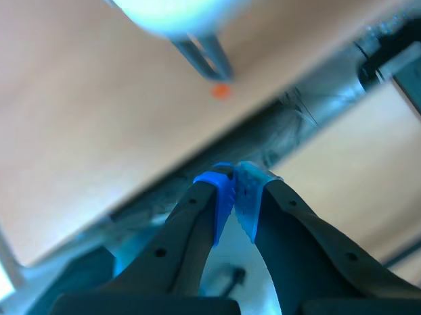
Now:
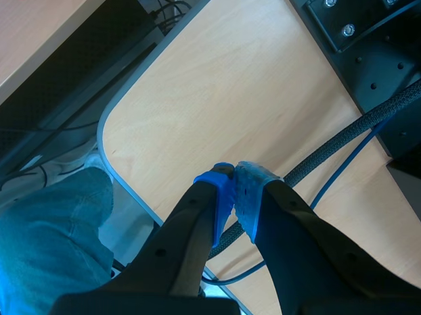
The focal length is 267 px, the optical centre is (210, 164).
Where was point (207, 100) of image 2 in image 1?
[346, 180]
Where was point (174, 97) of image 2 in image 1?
[321, 174]
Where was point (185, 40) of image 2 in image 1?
[336, 137]
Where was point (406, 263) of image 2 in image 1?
out of view
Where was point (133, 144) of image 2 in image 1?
hidden
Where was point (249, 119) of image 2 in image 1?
[379, 199]
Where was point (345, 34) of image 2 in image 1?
out of view
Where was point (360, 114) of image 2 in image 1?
out of view
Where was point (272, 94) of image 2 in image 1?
[401, 182]
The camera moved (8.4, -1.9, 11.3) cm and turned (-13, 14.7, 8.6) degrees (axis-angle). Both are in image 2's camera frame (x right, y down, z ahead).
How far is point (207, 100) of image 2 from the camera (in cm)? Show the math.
In image 1: (346, 180)
Lens distortion: small
Corrected for the turn = (346, 180) rotated by (13, -14.7, -8.6) degrees = (266, 106)
Shift in x = 266 − 207 = 59 px
Pixels from centre = 266 − 210 = 56 px
Depth = (focal length × move right − pixels from centre × move ahead) ÷ shift = (267 × 8.4 − 56 × 11.3) ÷ 59 = (2242.8 − 632.8) ÷ 59 = 1610 ÷ 59 = 27.3 cm
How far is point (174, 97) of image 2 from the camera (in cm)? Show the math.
In image 1: (321, 174)
Lens distortion: small
Corrected for the turn = (321, 174) rotated by (13, -14.7, -8.6) degrees = (244, 103)
Shift in x = 244 − 174 = 70 px
Pixels from centre = 244 − 210 = 34 px
Depth = (focal length × move right − pixels from centre × move ahead) ÷ shift = (267 × 8.4 − 34 × 11.3) ÷ 70 = (2242.8 − 384.2) ÷ 70 = 1858.6 ÷ 70 = 26.6 cm
